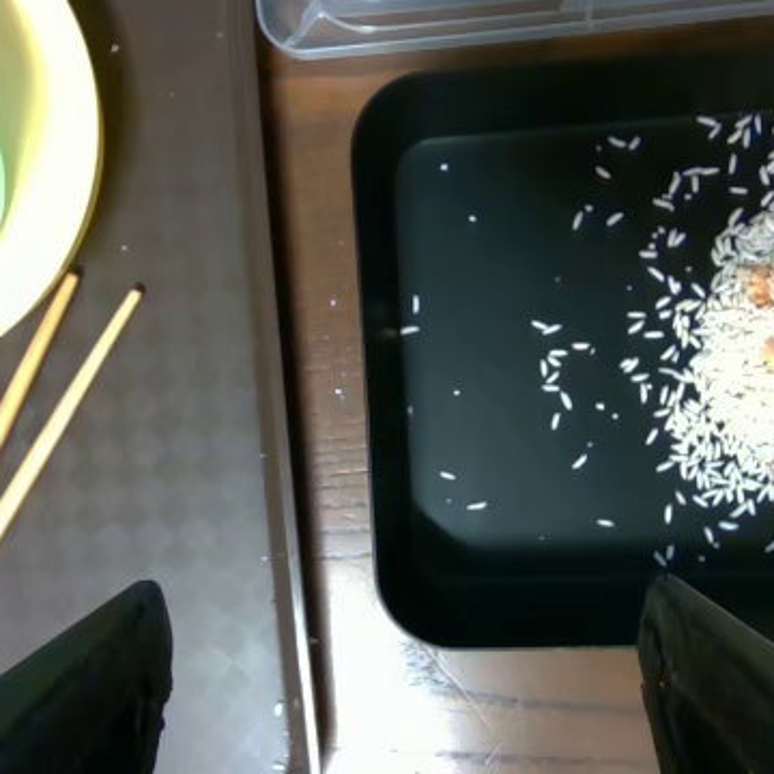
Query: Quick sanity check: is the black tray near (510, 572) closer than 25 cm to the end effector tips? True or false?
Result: True.
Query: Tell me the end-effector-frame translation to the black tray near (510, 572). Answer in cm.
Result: Right 4.4 cm, down 10.4 cm and forward 14.0 cm.
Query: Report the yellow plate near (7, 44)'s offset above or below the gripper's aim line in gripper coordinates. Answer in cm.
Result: Up 8.0 cm.
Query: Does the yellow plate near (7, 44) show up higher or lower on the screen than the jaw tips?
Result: Higher.
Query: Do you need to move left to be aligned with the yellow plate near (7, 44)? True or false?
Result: True.
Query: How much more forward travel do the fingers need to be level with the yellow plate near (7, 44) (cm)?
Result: Roughly 22.5 cm.
